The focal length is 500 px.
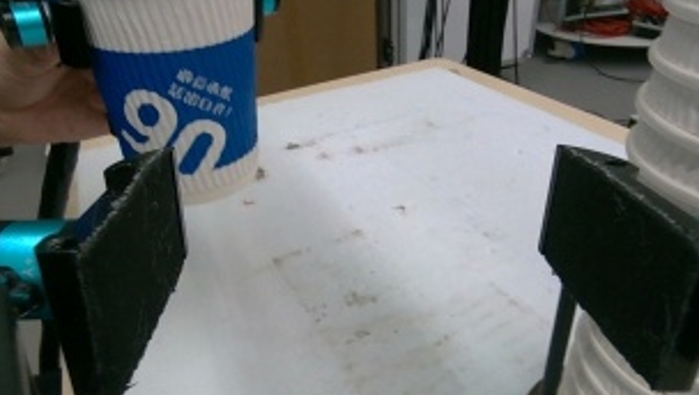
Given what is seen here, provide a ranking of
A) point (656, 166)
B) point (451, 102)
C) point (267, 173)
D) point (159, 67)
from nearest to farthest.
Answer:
point (656, 166) < point (159, 67) < point (267, 173) < point (451, 102)

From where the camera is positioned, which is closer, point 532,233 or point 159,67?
point 159,67

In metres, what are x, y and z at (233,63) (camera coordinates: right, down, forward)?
(-0.044, -0.051, 0.186)

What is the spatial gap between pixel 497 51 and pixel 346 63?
2.295 feet

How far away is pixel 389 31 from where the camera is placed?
2.148 m

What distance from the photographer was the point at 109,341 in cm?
7.4

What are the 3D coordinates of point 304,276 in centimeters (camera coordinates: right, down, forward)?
(-3.3, 5.7, 35.9)

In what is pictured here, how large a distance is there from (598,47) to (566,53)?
267 mm

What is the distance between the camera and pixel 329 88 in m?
0.697

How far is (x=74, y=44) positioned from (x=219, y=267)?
0.226 meters

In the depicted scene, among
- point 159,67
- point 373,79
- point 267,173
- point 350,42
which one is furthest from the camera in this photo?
point 350,42

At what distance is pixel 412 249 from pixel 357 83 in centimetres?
38.8

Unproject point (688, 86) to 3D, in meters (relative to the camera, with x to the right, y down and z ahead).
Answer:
(0.086, -0.028, 0.132)

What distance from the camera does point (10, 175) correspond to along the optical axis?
6.788ft

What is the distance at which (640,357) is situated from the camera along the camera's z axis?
8.1 centimetres

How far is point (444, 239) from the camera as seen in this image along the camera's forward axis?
388 mm

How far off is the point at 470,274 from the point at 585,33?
3109 mm

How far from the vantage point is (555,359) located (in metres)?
0.201

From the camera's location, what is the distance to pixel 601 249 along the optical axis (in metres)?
0.090

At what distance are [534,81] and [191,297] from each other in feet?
8.946

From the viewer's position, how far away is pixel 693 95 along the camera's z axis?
132 millimetres

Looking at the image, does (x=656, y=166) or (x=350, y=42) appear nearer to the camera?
(x=656, y=166)

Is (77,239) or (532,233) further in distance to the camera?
(532,233)
